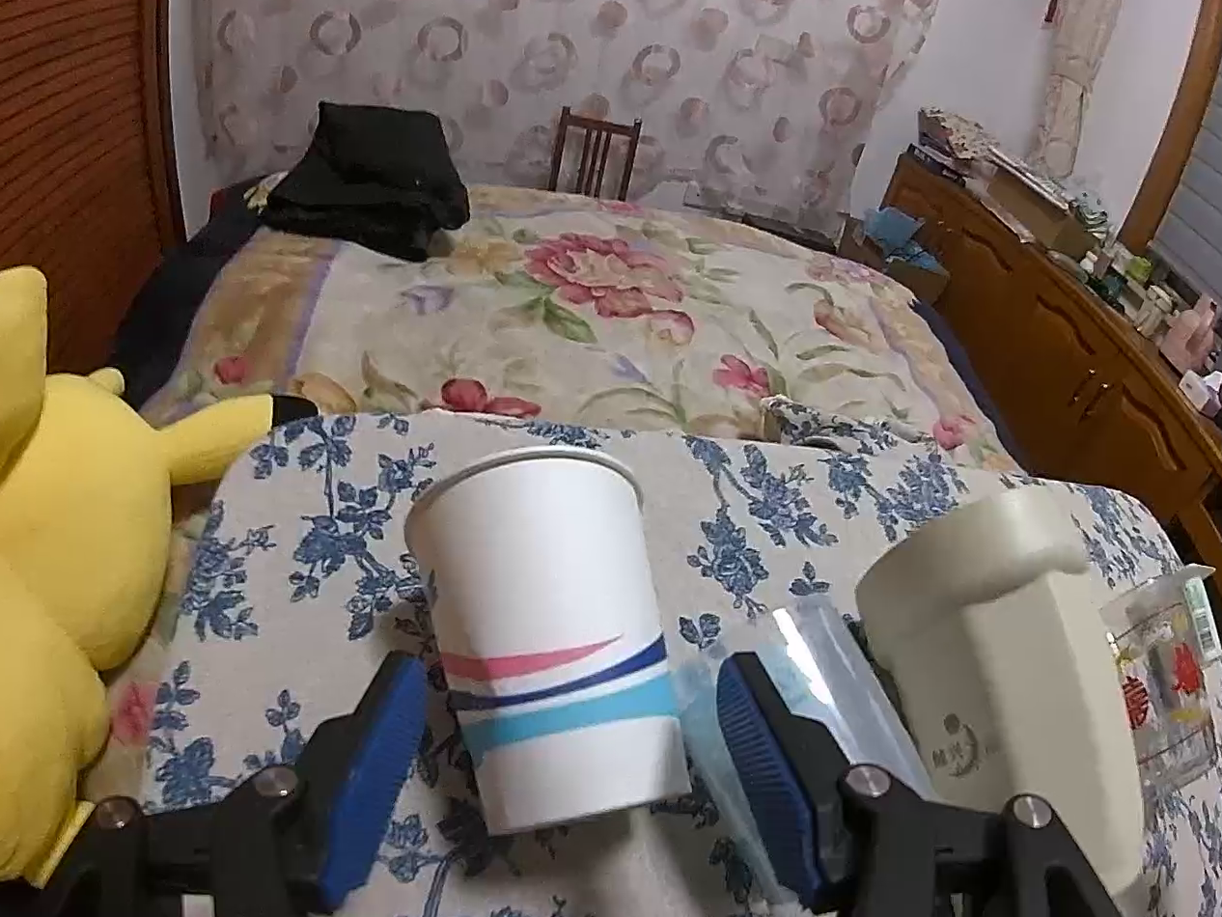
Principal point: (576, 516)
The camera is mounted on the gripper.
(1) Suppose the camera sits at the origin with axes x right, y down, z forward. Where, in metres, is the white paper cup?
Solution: -0.005, 0.026, 0.124
